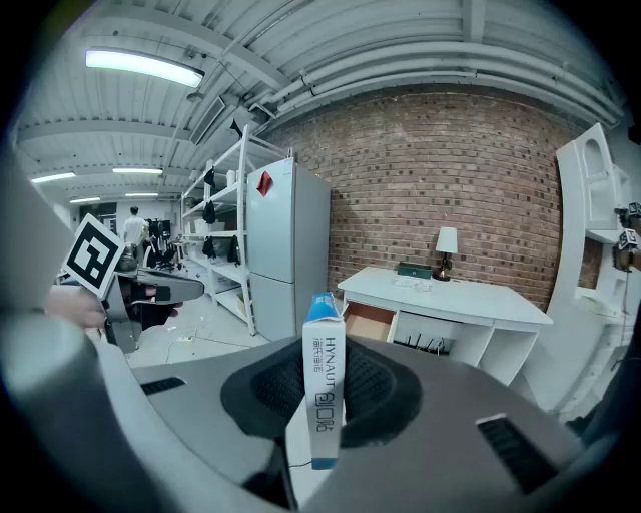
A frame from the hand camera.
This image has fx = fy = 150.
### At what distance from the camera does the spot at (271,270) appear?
approx. 117.6 cm

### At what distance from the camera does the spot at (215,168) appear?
approx. 156.8 cm

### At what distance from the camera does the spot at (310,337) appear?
approx. 8.1 cm

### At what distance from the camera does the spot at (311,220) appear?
approx. 124.4 cm

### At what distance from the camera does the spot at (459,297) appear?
approx. 73.7 cm

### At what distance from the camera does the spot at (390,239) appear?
approx. 132.5 cm

